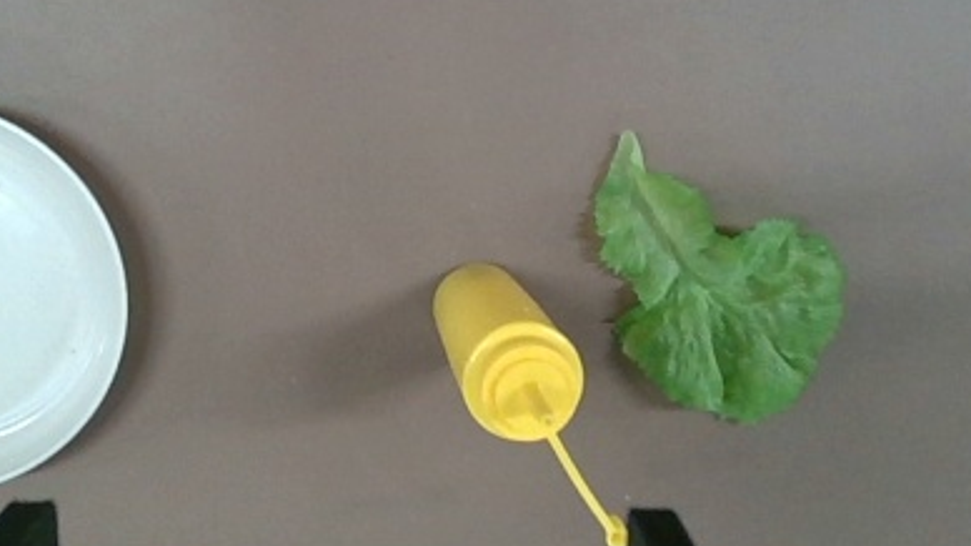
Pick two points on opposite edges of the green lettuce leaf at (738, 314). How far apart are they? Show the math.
Real span ≈ 13.9 cm
Edges: (597, 237), (816, 357)
Span in pixels = sqrt((816 - 597)^2 + (357 - 237)^2) = 250 px
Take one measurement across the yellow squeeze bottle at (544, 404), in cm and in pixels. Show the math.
Real span ≈ 4.1 cm
Edges: (504, 439), (584, 371)
Span in pixels = sqrt((584 - 504)^2 + (439 - 371)^2) = 105 px
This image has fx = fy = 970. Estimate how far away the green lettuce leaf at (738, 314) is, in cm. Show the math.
Distance from the camera = focal length * real span / span in pixels = 970 * 13.9 / 250 = 53.9 cm
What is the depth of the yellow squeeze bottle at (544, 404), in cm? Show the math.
Distance from the camera = focal length * real span / span in pixels = 970 * 4.1 / 105 = 37.9 cm
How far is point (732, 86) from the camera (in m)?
0.508
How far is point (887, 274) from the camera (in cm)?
52.5
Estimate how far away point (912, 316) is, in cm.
52.9
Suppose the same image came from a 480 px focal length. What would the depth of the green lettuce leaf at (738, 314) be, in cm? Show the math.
Distance from the camera = focal length * real span / span in pixels = 480 * 13.9 / 250 = 26.7 cm
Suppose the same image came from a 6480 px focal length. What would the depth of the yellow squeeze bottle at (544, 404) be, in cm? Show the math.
Distance from the camera = focal length * real span / span in pixels = 6480 * 4.1 / 105 = 253.0 cm
